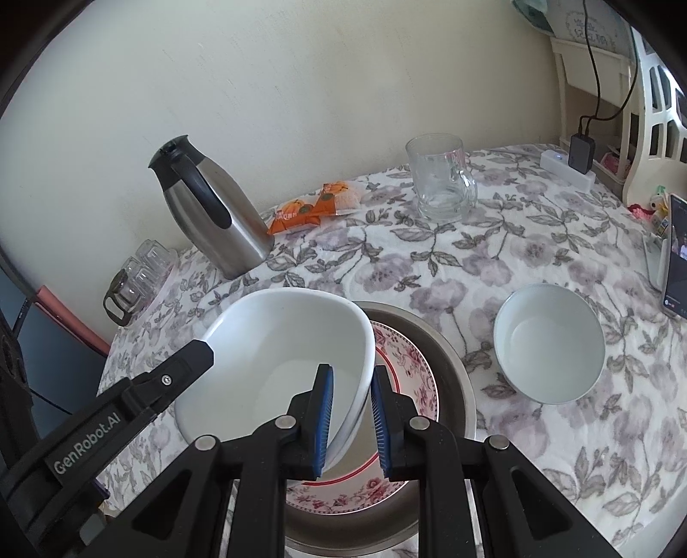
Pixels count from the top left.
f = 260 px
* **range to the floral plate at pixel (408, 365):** 222 mm
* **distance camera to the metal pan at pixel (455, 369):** 189 mm
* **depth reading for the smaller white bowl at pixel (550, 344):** 197 mm
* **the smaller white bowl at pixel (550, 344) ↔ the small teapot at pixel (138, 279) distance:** 778 mm
